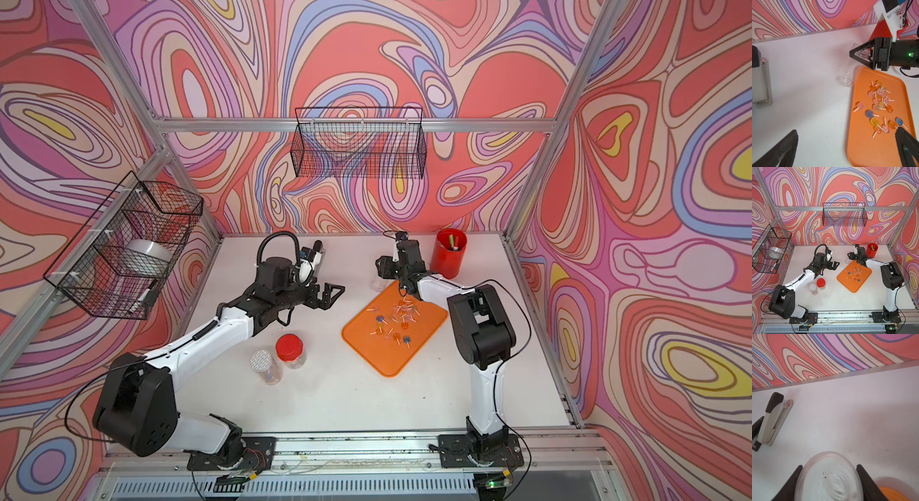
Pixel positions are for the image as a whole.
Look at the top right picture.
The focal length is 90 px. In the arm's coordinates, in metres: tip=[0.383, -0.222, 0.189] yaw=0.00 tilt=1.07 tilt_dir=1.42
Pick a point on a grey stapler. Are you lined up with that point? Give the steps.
Grey stapler: at (758, 86)
Spot straight below the gripper: (824, 142)
Gap right in the image ≈ -0.168 m
Gap up in the image ≈ 0.100 m
Image right, in the arm's axes = (cos(yaw), sin(yaw)) = (cos(0.00), sin(0.00)) = (1.000, 0.000)
Image up, in the arm's axes = (-sin(yaw), cos(yaw)) = (0.000, 1.000)
Move = gap right * image right + gap up * image up = -0.168 * (1.000, 0.000) + 0.100 * (0.000, 1.000) = (-0.168, 0.100) m
Goal = tip + move = (0.383, -0.222) + (-0.168, 0.100) = (0.215, -0.122) m
Length of the move = sqrt((-0.168)^2 + 0.100^2) = 0.196 m
Lined up (within 0.02 m)? 0.196 >= 0.02, so no
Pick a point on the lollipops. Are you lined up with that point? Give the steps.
Lollipops: at (880, 104)
Spot straight below the gripper: (824, 142)
Gap right in the image ≈ 0.181 m
Gap up in the image ≈ 0.106 m
Image right, in the arm's axes = (cos(yaw), sin(yaw)) = (cos(0.00), sin(0.00)) = (1.000, 0.000)
Image up, in the arm's axes = (-sin(yaw), cos(yaw)) = (0.000, 1.000)
Move = gap right * image right + gap up * image up = 0.181 * (1.000, 0.000) + 0.106 * (0.000, 1.000) = (0.181, 0.106) m
Goal = tip + move = (0.383, -0.222) + (0.181, 0.106) = (0.564, -0.116) m
Length of the move = sqrt(0.181^2 + 0.106^2) = 0.210 m
Lined up (within 0.02 m)? 0.210 >= 0.02, so no
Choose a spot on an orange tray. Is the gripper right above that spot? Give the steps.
Orange tray: at (874, 149)
Spot straight below the gripper: (824, 142)
Gap right in the image ≈ 0.139 m
Gap up in the image ≈ -0.014 m
Image right, in the arm's axes = (cos(yaw), sin(yaw)) = (cos(0.00), sin(0.00)) = (1.000, 0.000)
Image up, in the arm's axes = (-sin(yaw), cos(yaw)) = (0.000, 1.000)
Move = gap right * image right + gap up * image up = 0.139 * (1.000, 0.000) + (-0.014) * (0.000, 1.000) = (0.139, -0.014) m
Goal = tip + move = (0.383, -0.222) + (0.139, -0.014) = (0.522, -0.236) m
Length of the move = sqrt(0.139^2 + (-0.014)^2) = 0.140 m
Lined up (within 0.02 m)? 0.140 >= 0.02, so no
